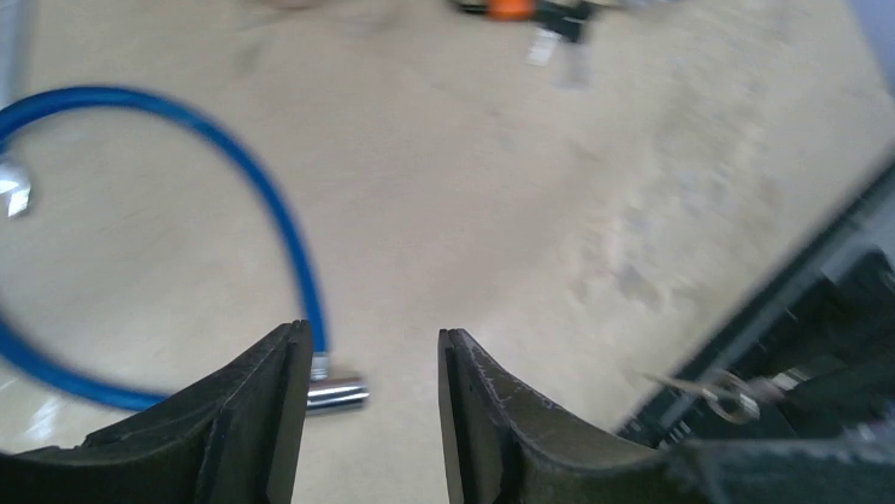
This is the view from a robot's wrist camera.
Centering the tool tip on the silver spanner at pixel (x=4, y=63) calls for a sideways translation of eight inches left.
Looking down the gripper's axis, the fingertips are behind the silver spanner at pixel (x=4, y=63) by seven inches.
